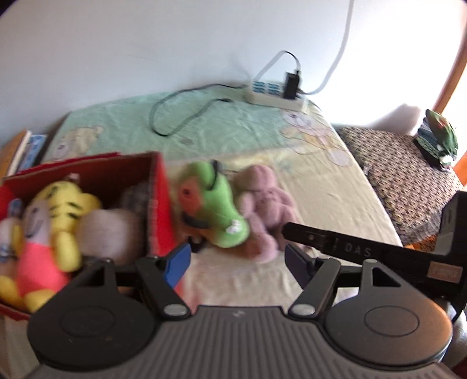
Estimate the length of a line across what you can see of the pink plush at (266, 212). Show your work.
Actual size ≈ 13.9 cm
Endpoints: (256, 164), (276, 256)
Size in pixels = sqrt((276 - 256)^2 + (256 - 164)^2) = 94 px
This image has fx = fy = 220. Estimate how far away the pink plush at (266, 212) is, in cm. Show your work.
Depth = focal length * actual size / size in pixels = 220 * 13.9 / 94 = 32.5 cm
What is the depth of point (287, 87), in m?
0.492
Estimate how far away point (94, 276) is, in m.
0.070
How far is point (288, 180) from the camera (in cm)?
39.6
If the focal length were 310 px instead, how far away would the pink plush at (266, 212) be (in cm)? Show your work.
Depth = focal length * actual size / size in pixels = 310 * 13.9 / 94 = 45.8 cm
